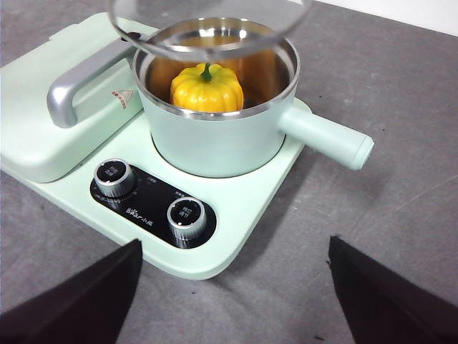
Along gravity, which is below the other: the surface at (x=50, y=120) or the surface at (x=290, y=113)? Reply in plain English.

It's the surface at (x=50, y=120).

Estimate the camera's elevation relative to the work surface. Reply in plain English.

The camera is at 31.8 cm.

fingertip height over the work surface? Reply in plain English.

The drop is 20.3 cm.

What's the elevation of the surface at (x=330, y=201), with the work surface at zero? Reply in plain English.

Its height is 0.0 cm.

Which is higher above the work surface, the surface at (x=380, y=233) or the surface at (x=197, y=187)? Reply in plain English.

The surface at (x=197, y=187) is higher.

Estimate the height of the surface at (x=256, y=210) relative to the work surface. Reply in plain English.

Its height is 5.5 cm.

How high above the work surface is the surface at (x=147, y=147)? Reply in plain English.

Its height is 5.5 cm.

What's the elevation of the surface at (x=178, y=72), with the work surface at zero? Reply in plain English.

Its height is 10.0 cm.

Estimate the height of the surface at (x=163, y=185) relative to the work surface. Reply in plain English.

Its height is 5.7 cm.

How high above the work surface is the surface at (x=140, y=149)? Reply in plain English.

Its height is 5.5 cm.

